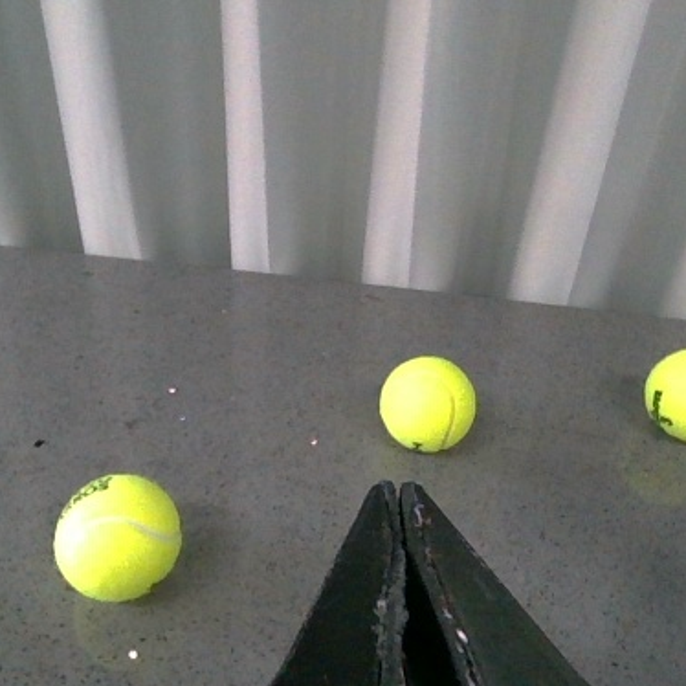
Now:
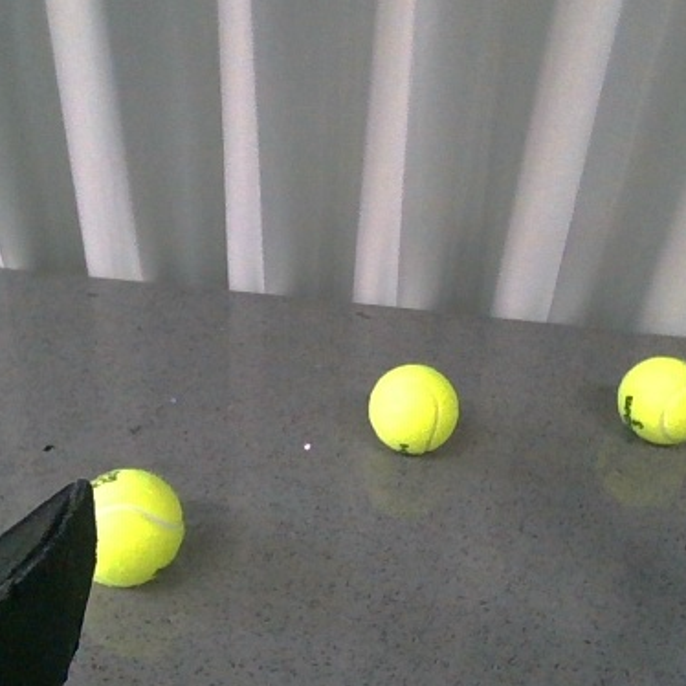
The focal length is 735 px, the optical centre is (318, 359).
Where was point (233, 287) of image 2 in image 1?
[237, 266]
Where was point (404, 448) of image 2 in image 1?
[417, 446]
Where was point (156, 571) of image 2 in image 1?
[151, 585]
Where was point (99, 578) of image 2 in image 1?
[90, 593]
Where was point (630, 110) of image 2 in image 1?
[663, 81]
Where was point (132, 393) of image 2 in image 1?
[129, 383]
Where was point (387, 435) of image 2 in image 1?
[400, 433]
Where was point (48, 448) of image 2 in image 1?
[39, 443]
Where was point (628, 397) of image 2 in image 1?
[656, 391]
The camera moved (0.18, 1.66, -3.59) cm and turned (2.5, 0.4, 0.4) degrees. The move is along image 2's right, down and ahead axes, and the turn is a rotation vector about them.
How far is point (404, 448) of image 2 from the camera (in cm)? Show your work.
Match in image 1: (417, 446)
Lens distortion: small
With the camera's turn undone = (417, 446) rotated by (-2.5, -0.4, -0.4) degrees = (413, 478)
Parallax in y = 478 − 448 = 30 px
Pixels from centre = 478 − 359 = 119 px
Depth = (focal length × move down − pixels from centre × move ahead) ÷ parallax = (735 × 1.66 − 119 × (-3.59)) ÷ 30 = (1220.1 − (-427.21)) ÷ 30 = 1647.31 ÷ 30 = 54.9 cm
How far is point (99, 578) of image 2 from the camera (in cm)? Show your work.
Match in image 1: (90, 593)
Lens distortion: small
With the camera's turn undone = (90, 593) rotated by (-2.5, -0.4, -0.4) degrees = (83, 631)
Parallax in y = 631 − 578 = 53 px
Pixels from centre = 631 − 359 = 272 px
Depth = (focal length × move down − pixels from centre × move ahead) ÷ parallax = (735 × 1.66 − 272 × (-3.59)) ÷ 53 = (1220.1 − (-976.48)) ÷ 53 = 2196.58 ÷ 53 = 41.4 cm
